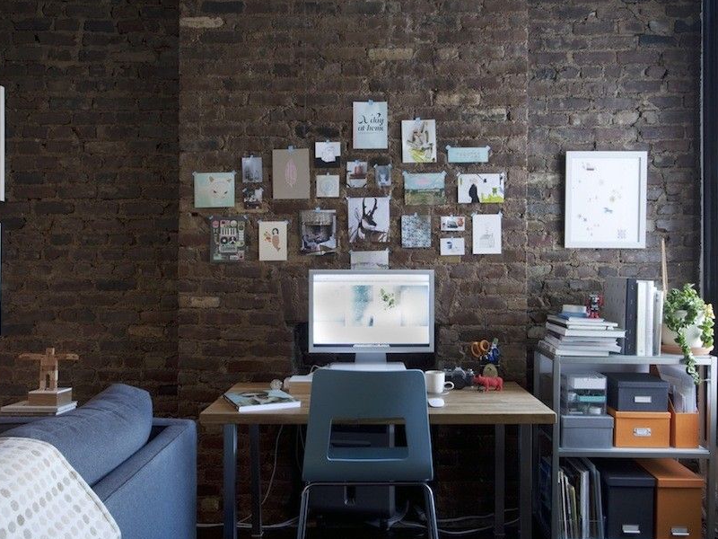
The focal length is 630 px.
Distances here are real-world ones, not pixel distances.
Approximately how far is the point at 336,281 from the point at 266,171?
2.10ft

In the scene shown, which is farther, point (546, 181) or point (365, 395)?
point (546, 181)

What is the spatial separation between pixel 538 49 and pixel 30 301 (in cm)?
288

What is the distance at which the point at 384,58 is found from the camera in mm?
2973

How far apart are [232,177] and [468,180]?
1.12m

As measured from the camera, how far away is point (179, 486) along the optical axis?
6.29 ft

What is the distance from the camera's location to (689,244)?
3.14 metres

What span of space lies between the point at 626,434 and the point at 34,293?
9.54 feet

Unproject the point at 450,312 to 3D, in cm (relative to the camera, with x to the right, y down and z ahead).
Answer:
(43, 20, 299)

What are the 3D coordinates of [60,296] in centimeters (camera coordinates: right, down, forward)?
(-154, 14, 322)

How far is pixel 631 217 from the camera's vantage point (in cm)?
312

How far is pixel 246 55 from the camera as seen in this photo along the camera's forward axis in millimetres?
2965

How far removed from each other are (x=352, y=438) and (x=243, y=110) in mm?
1586

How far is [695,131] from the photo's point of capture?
3.13 meters

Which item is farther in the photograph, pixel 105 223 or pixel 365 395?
pixel 105 223

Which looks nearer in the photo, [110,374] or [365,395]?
[365,395]

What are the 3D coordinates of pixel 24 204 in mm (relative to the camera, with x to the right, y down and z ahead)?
(-1717, -334, 3210)

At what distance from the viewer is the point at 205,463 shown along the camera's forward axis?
9.89 ft

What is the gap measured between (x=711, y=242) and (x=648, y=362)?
0.79 m

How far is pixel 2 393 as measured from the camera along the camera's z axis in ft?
10.5

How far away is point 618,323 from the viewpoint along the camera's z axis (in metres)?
2.77
